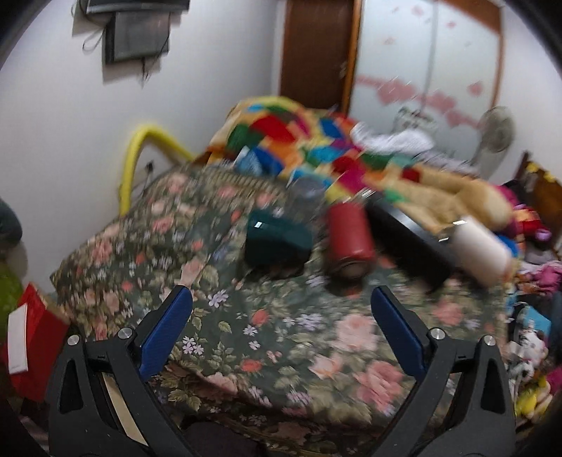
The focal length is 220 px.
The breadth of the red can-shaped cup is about 0.059 m.
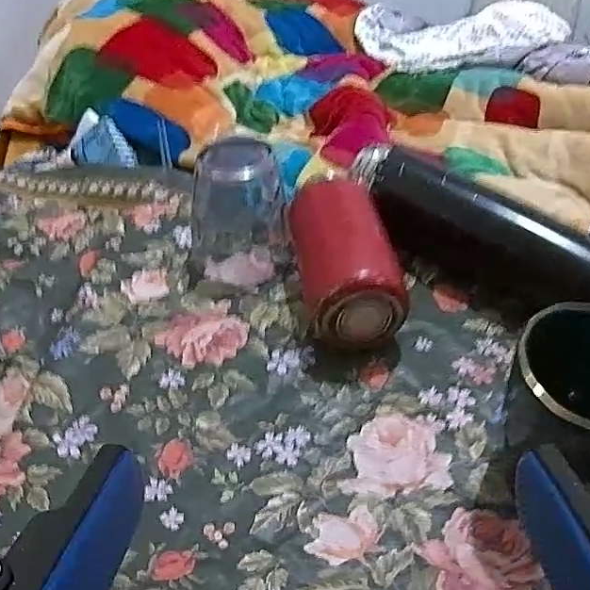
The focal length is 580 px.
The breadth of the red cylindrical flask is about 0.057 m.
